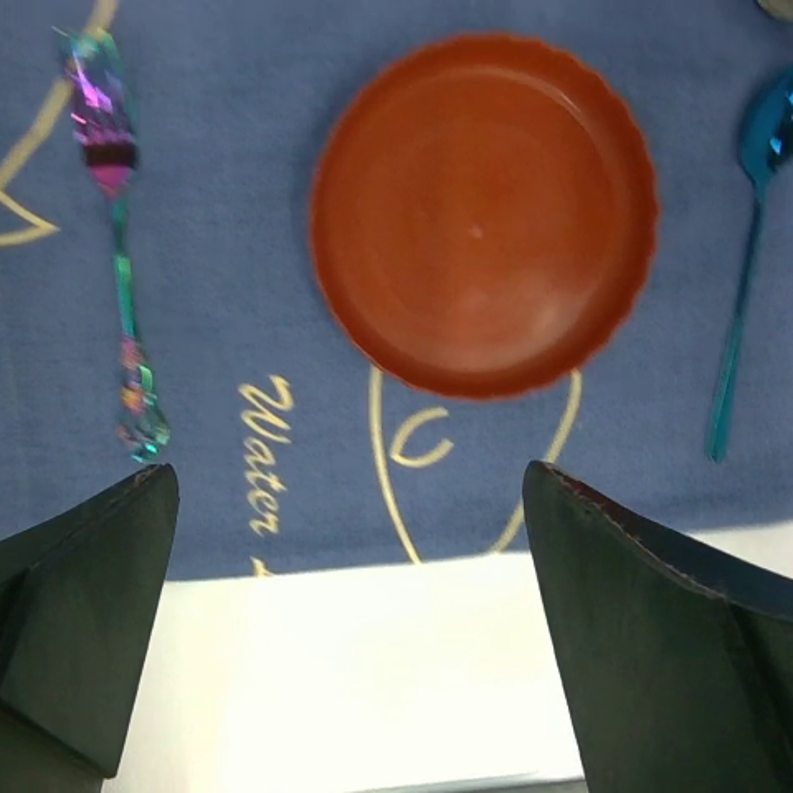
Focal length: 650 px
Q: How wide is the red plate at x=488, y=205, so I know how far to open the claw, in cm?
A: Roughly 17.2 centimetres.
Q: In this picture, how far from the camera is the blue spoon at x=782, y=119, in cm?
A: The camera is 32.5 centimetres from the blue spoon at x=782, y=119.
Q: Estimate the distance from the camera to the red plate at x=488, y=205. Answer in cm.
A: The camera is 33.0 centimetres from the red plate at x=488, y=205.
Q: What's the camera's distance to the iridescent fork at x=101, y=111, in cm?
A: Its depth is about 30.5 centimetres.
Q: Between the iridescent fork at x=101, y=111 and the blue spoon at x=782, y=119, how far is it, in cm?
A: roughly 33.9 centimetres
